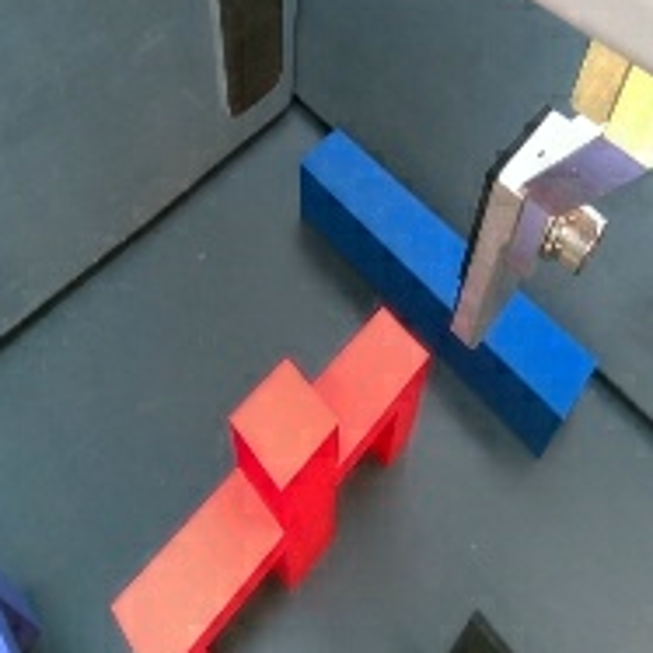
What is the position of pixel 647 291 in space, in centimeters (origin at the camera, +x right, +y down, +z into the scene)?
(18.5, -1.5, 31.5)

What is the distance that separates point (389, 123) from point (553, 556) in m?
0.238

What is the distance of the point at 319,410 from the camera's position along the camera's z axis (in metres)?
0.211

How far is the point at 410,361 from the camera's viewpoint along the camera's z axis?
261mm

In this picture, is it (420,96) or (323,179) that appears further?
(420,96)

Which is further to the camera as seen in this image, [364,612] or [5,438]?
[5,438]

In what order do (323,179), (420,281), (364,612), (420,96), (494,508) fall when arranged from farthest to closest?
1. (420,96)
2. (323,179)
3. (420,281)
4. (494,508)
5. (364,612)

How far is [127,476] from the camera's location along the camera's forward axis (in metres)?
0.303

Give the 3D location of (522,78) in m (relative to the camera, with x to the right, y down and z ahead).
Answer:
(0.126, -0.120, 0.349)

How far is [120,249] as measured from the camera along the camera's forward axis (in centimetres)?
37.2

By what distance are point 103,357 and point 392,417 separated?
182 mm

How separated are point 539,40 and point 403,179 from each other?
11.0cm

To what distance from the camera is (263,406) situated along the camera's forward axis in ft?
0.693

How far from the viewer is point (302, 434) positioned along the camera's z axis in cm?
20.7

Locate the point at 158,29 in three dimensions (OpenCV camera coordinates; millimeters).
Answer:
(-116, -155, 370)

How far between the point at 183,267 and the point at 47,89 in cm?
11.9

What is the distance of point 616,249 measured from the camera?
32.3cm

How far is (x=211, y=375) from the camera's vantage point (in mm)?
332

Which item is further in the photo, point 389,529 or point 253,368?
point 253,368

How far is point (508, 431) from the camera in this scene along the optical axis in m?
0.321

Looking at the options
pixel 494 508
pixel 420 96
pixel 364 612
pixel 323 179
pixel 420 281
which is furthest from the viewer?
pixel 420 96

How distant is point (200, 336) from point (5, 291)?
0.397 ft

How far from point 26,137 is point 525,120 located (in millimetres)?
314
